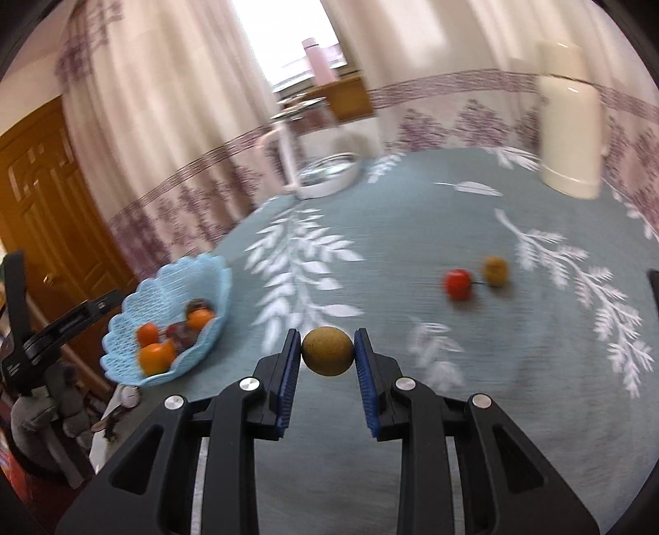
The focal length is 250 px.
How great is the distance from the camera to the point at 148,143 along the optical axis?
2.559ft

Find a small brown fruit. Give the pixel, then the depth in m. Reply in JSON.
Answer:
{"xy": [496, 270], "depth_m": 0.185}

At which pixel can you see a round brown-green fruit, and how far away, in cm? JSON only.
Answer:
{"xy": [328, 351], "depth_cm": 11.3}

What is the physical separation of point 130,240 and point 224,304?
143.9 cm

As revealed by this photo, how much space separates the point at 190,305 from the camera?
0.291 m

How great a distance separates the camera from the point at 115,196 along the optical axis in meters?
1.032

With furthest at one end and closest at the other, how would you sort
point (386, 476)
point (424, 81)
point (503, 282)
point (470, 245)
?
point (424, 81) → point (470, 245) → point (503, 282) → point (386, 476)

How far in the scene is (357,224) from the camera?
0.353 metres

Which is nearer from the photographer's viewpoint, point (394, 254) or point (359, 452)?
point (359, 452)

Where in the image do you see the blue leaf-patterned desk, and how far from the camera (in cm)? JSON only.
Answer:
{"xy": [391, 231], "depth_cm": 31.4}

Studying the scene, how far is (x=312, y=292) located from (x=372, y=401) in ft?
0.686

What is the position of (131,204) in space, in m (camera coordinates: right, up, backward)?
(-1.130, 0.388, -1.100)

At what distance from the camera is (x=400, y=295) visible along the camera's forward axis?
234mm

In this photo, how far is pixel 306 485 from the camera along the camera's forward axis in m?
0.123

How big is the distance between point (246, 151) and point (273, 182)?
320 mm

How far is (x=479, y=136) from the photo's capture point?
0.452 meters

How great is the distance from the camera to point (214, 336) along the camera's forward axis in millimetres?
242

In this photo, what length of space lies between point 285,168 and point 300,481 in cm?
49.4

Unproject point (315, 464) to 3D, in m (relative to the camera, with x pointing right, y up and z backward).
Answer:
(-0.008, -0.130, -0.135)

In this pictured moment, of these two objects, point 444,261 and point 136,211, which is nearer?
point 444,261
